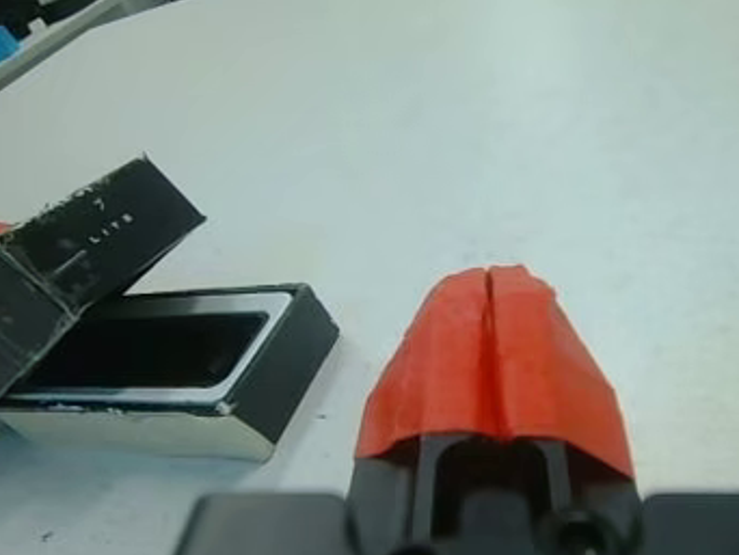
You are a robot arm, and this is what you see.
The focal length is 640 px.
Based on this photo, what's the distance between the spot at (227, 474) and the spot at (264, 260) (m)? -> 0.107 meters
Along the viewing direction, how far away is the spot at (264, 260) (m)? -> 0.266 meters
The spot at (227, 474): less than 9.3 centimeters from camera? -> No
